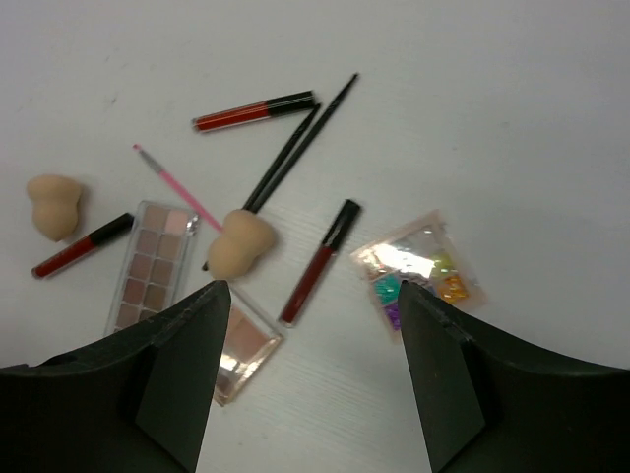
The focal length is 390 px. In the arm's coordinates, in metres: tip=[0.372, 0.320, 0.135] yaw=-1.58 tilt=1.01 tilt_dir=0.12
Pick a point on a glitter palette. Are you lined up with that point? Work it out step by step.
Glitter palette: pixel (416, 253)
Spot straight below the gripper: (353, 290)
Error right in the picture ~ 0.046 m
Error up in the picture ~ 0.026 m
Picture right, in the arm's axes = (cos(yaw), sin(yaw)) = (cos(-1.58), sin(-1.58)) = (-0.009, -1.000)
Picture up, in the arm's axes = (-sin(yaw), cos(yaw)) = (1.000, -0.009)
Move = error right * picture right + error up * picture up = 0.046 * (-0.009, -1.000) + 0.026 * (1.000, -0.009) = (0.026, -0.046) m
New position = tip + move = (0.372, 0.320) + (0.026, -0.046) = (0.398, 0.274) m
Length of the move = sqrt(0.026**2 + (-0.046)**2) = 0.053 m
Lined up (within 0.02 m)? 0.053 >= 0.02, so no
